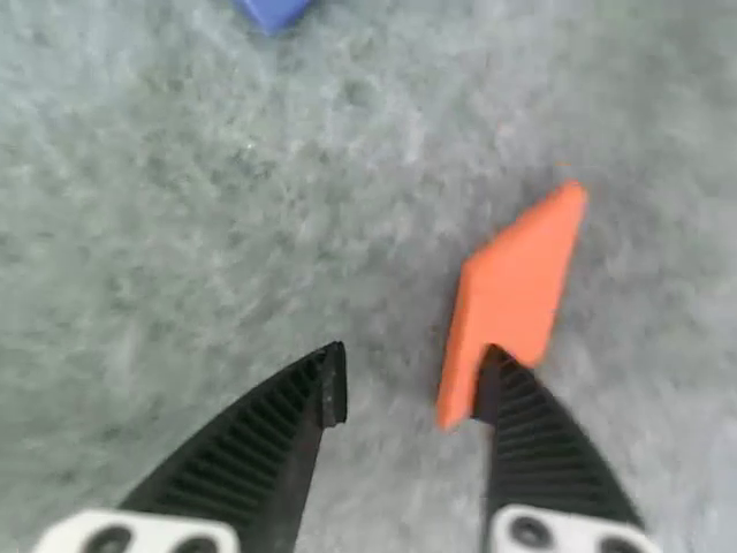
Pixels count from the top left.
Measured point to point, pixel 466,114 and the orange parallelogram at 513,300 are 4.9cm apart.
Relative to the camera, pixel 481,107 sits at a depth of 12.6cm.
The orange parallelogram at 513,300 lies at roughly 13.7cm from the camera.
